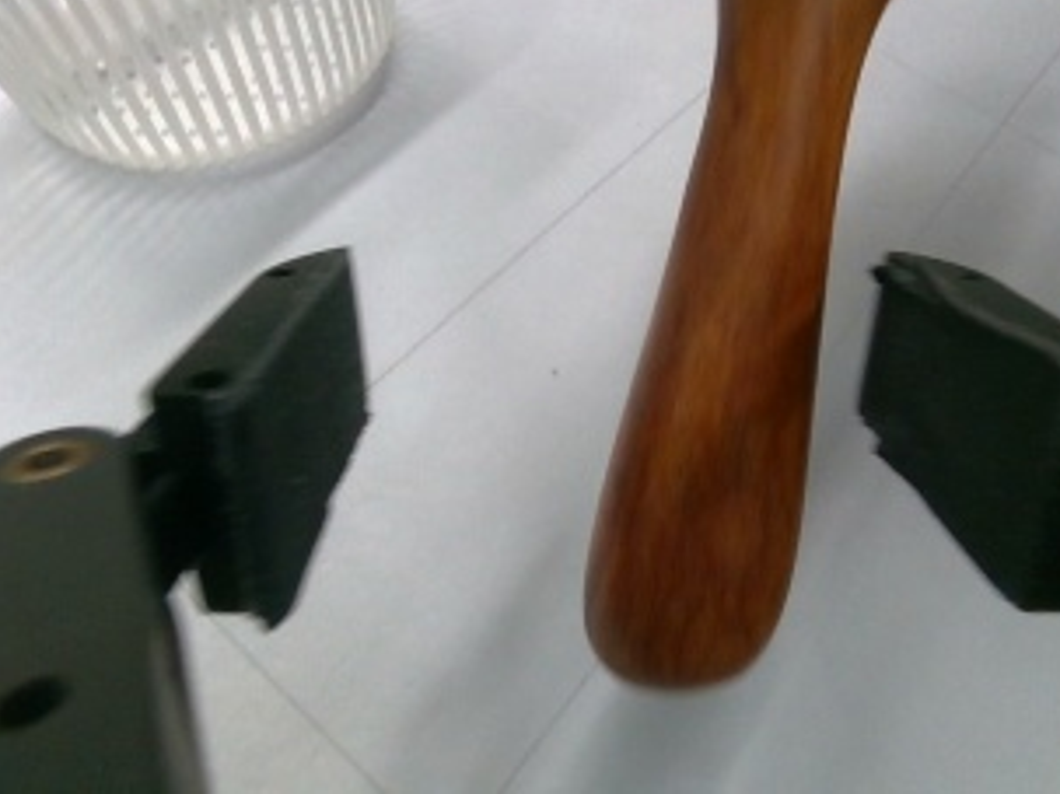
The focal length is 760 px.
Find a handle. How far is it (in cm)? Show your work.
Location: (704, 487)
Endpoints: (660, 295), (818, 327)
Apparent size = √((818 − 660)² + (327 − 295)²) = 161 px
Actual size ≈ 2.2 cm
Depth = focal length × actual size / apparent size = 760 × 2.2 / 161 = 10.4 cm
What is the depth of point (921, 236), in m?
0.256
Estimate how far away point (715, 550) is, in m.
0.102
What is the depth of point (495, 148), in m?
0.255
